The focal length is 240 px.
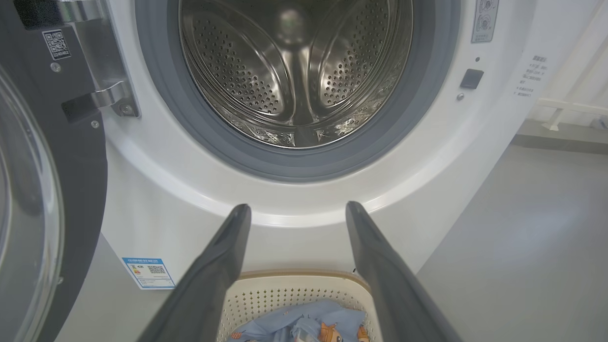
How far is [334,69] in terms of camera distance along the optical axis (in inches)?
23.03

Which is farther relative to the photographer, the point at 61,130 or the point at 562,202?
the point at 562,202

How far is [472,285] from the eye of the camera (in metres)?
0.573

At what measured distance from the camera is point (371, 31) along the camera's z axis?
1.751 ft

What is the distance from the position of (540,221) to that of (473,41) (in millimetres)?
867

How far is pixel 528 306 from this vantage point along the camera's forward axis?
0.538 metres

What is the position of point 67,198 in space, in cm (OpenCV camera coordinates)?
(-20.1, 2.3, 20.0)

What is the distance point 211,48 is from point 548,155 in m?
1.629

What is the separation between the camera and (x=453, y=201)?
1.260ft

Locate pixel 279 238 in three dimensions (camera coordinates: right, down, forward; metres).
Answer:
(-0.040, 0.112, 0.402)

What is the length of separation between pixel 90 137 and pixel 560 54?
1.615ft

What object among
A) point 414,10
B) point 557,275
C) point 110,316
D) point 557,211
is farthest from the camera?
point 557,211

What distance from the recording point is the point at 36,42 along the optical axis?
15.9cm

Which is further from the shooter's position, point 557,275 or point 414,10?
point 557,275

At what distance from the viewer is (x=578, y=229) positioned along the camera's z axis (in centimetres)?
77.1

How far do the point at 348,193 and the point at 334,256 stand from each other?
14.2cm

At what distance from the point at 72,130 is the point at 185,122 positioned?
0.104 metres

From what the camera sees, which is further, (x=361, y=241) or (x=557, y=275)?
(x=557, y=275)

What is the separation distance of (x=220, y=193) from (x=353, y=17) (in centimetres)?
46.8

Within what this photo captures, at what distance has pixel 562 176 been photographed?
1051mm

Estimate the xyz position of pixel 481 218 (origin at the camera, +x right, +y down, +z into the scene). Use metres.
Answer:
(0.570, 0.153, 0.772)

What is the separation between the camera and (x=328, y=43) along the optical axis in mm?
552

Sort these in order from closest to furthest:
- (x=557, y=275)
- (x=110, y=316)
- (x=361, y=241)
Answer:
(x=361, y=241) → (x=110, y=316) → (x=557, y=275)
